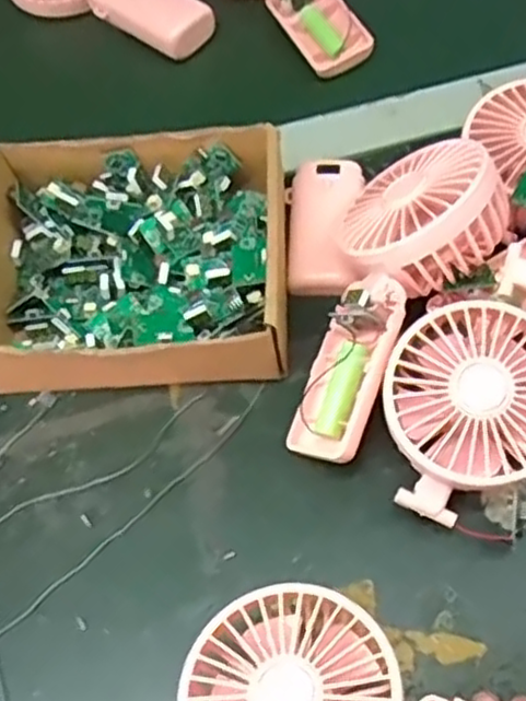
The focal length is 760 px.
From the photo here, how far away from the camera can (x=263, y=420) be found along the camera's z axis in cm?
39.9

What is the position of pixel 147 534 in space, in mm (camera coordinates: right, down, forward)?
(-57, 91, 373)

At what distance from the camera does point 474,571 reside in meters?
0.349

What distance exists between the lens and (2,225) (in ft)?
1.476

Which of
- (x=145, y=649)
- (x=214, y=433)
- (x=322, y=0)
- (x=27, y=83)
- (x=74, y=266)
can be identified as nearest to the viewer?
(x=145, y=649)

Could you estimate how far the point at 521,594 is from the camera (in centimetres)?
34.2

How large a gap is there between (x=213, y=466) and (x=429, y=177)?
0.186 meters

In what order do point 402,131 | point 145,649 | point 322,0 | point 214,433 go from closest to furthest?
point 145,649, point 214,433, point 402,131, point 322,0

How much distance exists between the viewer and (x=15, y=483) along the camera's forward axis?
0.397m

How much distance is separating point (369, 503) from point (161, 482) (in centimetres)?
10.6

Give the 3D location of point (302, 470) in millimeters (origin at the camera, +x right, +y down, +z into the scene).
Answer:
(20, 62, 384)

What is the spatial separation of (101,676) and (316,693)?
0.374 ft

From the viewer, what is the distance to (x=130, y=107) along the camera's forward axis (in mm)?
815

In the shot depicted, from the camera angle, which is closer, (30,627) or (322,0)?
(30,627)

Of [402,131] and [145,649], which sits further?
[402,131]

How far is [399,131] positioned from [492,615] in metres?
0.311

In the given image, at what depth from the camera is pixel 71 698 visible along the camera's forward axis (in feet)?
1.112

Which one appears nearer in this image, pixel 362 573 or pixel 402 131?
pixel 362 573

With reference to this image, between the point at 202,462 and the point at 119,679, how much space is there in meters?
0.111

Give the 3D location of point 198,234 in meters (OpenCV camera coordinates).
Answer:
(-0.036, -0.065, 0.441)

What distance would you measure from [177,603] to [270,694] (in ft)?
0.272

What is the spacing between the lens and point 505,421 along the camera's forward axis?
0.338 metres

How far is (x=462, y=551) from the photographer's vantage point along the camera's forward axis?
354mm
